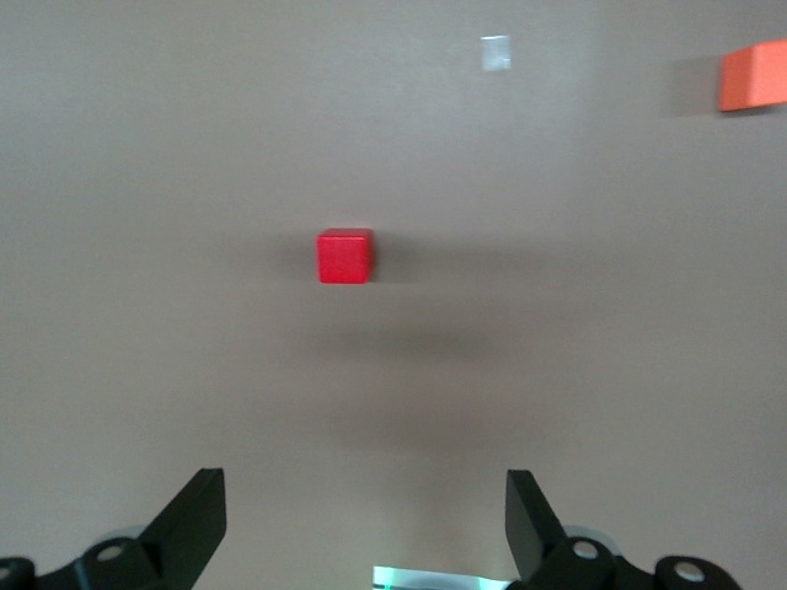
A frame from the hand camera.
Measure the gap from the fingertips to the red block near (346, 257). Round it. 0.32 m.
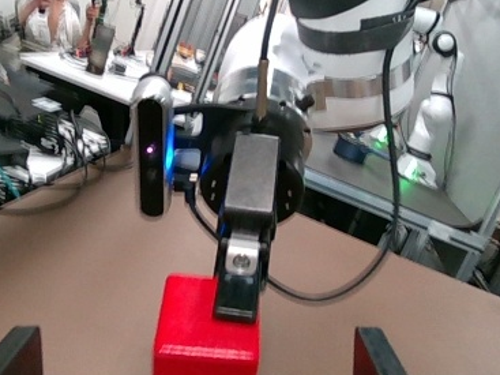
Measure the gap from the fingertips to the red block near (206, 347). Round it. 0.14 m.
